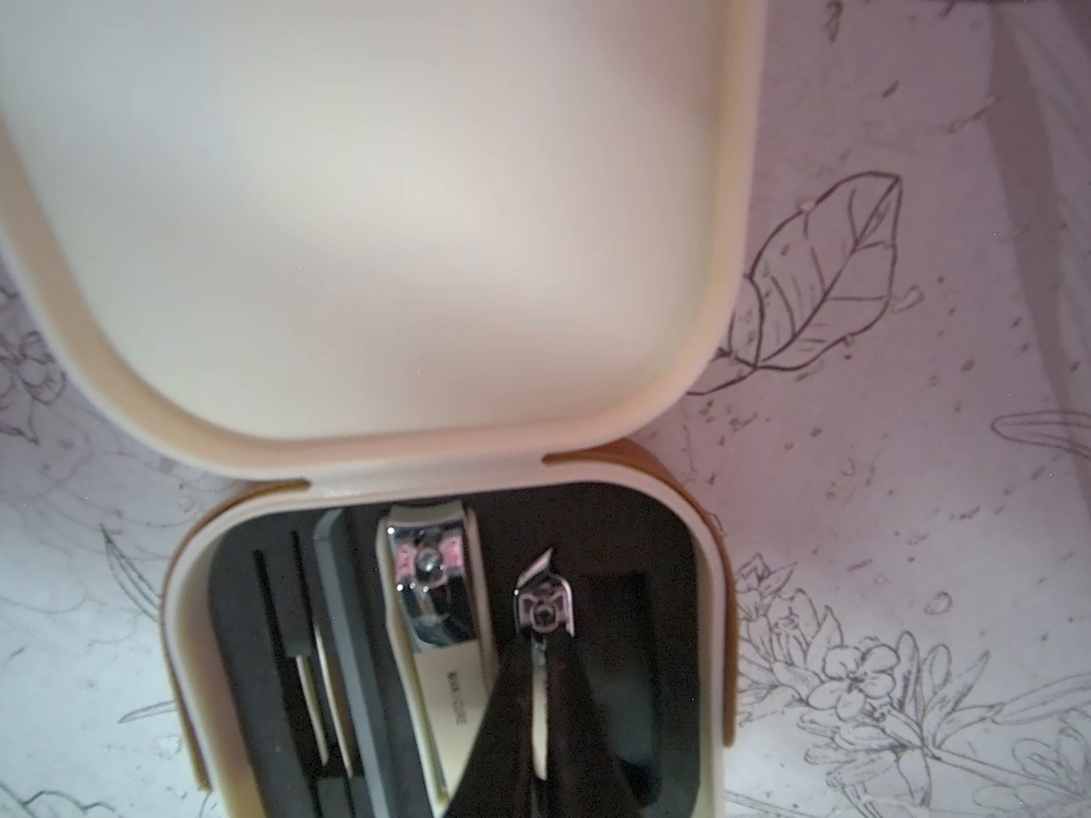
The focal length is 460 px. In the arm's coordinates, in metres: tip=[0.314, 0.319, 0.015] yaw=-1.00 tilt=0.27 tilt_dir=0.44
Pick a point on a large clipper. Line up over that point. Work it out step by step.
Large clipper: at (453, 699)
Going straight down, the gripper lands at: (539, 615)
Gap right in the image ~ -0.019 m
Gap up in the image ~ -0.005 m
Image right, in the arm's axes = (cos(yaw), sin(yaw)) = (cos(-1.00), sin(-1.00)) = (0.540, -0.841)
Image up, in the arm's axes = (-sin(yaw), cos(yaw)) = (0.841, 0.540)
Move = gap right * image right + gap up * image up = -0.019 * (0.540, -0.841) + (-0.005) * (0.841, 0.540) = (-0.014, 0.013) m
Target = tip + move = (0.314, 0.319) + (-0.014, 0.013) = (0.300, 0.332) m
Length of the move = sqrt((-0.014)**2 + 0.013**2) = 0.019 m
Lined up before the move (within 0.02 m)? 0.019 < 0.02, so yes
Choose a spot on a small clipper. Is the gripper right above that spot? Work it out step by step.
Small clipper: at (543, 601)
Going straight down, the gripper lands at: (539, 615)
Gap right in the image ~ 0.000 m
Gap up in the image ~ 0.013 m
Image right, in the arm's axes = (cos(yaw), sin(yaw)) = (cos(-1.00), sin(-1.00)) = (0.540, -0.841)
Image up, in the arm's axes = (-sin(yaw), cos(yaw)) = (0.841, 0.540)
Move = gap right * image right + gap up * image up = 0.000 * (0.540, -0.841) + 0.013 * (0.841, 0.540) = (0.011, 0.007) m
Target = tip + move = (0.314, 0.319) + (0.011, 0.007) = (0.325, 0.326) m
Length of the move = sqrt(0.011**2 + 0.007**2) = 0.013 m
Lined up (within 0.02 m)? 0.013 < 0.02, so yes
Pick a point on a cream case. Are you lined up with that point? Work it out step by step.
Cream case: at (184, 608)
Going straight down, the gripper lands at: (539, 615)
Gap right in the image ~ -0.067 m
Gap up in the image ~ 0.016 m
Image right, in the arm's axes = (cos(yaw), sin(yaw)) = (cos(-1.00), sin(-1.00)) = (0.540, -0.841)
Image up, in the arm's axes = (-sin(yaw), cos(yaw)) = (0.841, 0.540)
Move = gap right * image right + gap up * image up = -0.067 * (0.540, -0.841) + 0.016 * (0.841, 0.540) = (-0.023, 0.065) m
Target = tip + move = (0.314, 0.319) + (-0.023, 0.065) = (0.291, 0.384) m
Length of the move = sqrt((-0.023)**2 + 0.065**2) = 0.069 m
Lined up (within 0.02 m)? 0.069 >= 0.02, so no
